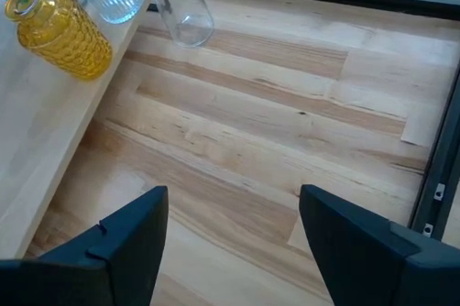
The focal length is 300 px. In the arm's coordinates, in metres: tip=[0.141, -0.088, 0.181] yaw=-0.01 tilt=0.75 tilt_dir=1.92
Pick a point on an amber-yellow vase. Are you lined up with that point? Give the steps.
Amber-yellow vase: pixel (59, 33)
Going straight down, the gripper lands at: (284, 231)
Gap right in the image ~ -0.190 m
Gap up in the image ~ 0.180 m
Image right, in the arm's axes = (cos(yaw), sin(yaw)) = (cos(-0.01), sin(-0.01)) = (1.000, -0.010)
Image up, in the arm's axes = (-sin(yaw), cos(yaw)) = (0.010, 1.000)
Move = gap right * image right + gap up * image up = -0.190 * (1.000, -0.010) + 0.180 * (0.010, 1.000) = (-0.188, 0.182) m
Target = tip + move = (0.141, -0.088) + (-0.188, 0.182) = (-0.047, 0.094) m
Distance to move = sqrt((-0.188)**2 + 0.182**2) = 0.262 m
Lined up (within 0.02 m)? 0.262 >= 0.02, so no
